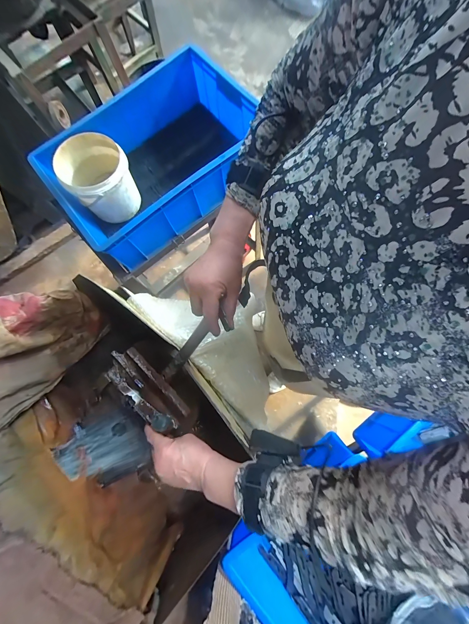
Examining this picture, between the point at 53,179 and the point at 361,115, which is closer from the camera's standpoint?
the point at 361,115

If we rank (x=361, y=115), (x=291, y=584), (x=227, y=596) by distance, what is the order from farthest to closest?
(x=291, y=584), (x=227, y=596), (x=361, y=115)

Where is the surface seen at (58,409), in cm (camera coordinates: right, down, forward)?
(-33.6, 18.7, 48.5)

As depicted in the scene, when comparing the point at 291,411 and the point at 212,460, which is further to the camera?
the point at 291,411

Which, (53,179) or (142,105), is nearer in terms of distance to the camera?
(53,179)

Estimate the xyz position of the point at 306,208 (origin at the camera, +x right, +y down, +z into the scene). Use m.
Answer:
(0.059, -0.085, 0.206)

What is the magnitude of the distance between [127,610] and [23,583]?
0.407ft

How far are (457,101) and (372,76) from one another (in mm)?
66

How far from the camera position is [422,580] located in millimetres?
178

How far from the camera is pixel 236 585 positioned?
424 millimetres

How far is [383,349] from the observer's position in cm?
16.8

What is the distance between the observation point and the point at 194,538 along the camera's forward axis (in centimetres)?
41.5

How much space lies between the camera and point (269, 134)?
32.1cm

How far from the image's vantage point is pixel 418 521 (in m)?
0.17

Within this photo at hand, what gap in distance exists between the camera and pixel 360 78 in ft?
0.57

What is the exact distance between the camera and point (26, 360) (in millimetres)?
463

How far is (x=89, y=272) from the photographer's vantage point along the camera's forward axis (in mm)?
1408

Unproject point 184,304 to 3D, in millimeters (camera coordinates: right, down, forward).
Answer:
(-138, -21, 695)

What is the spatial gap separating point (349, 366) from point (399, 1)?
0.764ft

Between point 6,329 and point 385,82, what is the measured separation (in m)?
0.55

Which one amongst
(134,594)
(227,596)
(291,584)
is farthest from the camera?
(291,584)

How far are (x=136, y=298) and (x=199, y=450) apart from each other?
13.57 inches

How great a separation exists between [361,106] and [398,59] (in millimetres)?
27
